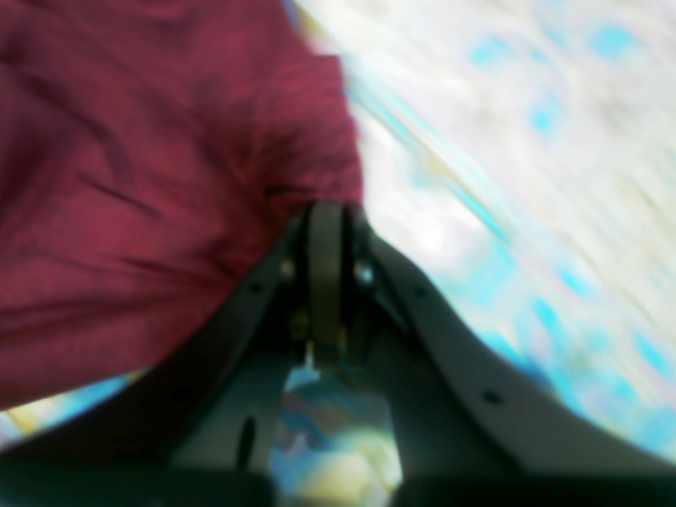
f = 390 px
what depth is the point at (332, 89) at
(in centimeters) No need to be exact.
13
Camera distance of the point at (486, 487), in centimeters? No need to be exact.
4
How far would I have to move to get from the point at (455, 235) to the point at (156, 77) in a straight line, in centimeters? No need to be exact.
11
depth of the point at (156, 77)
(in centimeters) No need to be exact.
13
